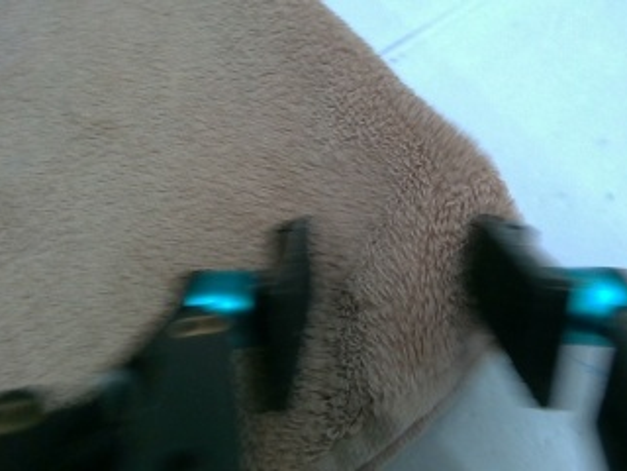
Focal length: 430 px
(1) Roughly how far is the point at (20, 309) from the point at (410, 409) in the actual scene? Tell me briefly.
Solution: The real-world distance between the point at (20, 309) and the point at (410, 409) is approximately 3.6 inches.
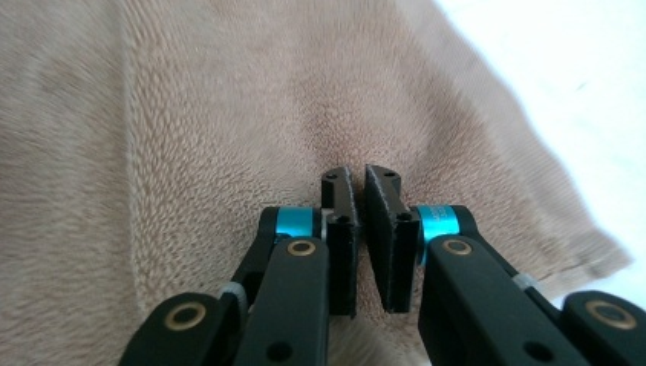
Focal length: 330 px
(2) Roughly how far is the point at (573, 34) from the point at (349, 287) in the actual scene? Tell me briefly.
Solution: The real-world distance between the point at (573, 34) and the point at (349, 287) is approximately 6.1 inches.
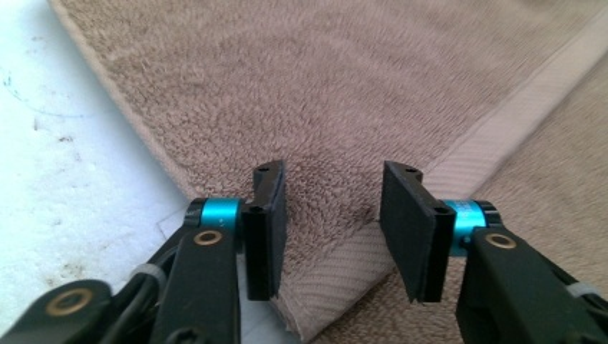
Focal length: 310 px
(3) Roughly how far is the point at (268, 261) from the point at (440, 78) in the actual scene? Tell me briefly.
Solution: The real-world distance between the point at (268, 261) and the point at (440, 78) is approximately 5.2 inches.
